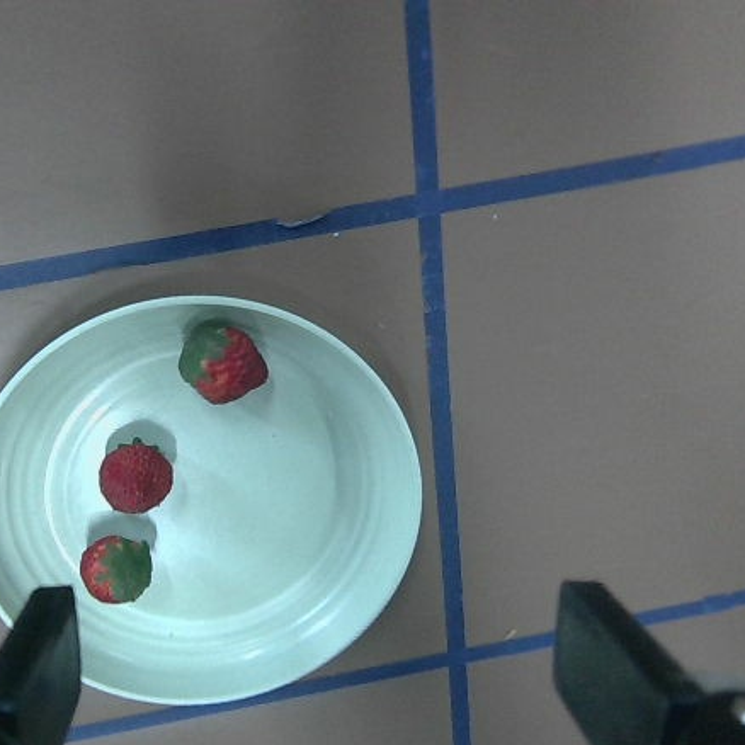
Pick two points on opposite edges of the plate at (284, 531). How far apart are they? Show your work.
Real size ≈ 19.6 cm
Opposite edges: (20, 369), (366, 624)
Size in pixels = sqrt((366 - 20)^2 + (624 - 369)^2) = 430 px
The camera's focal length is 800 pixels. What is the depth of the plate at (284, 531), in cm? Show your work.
Distance from the camera = focal length * real size / size in pixels = 800 * 19.6 / 430 = 36.5 cm
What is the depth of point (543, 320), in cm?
35.7
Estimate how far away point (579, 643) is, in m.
0.13
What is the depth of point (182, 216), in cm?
32.3
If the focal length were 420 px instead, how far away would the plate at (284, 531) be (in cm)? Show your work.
Distance from the camera = focal length * real size / size in pixels = 420 * 19.6 / 430 = 19.1 cm
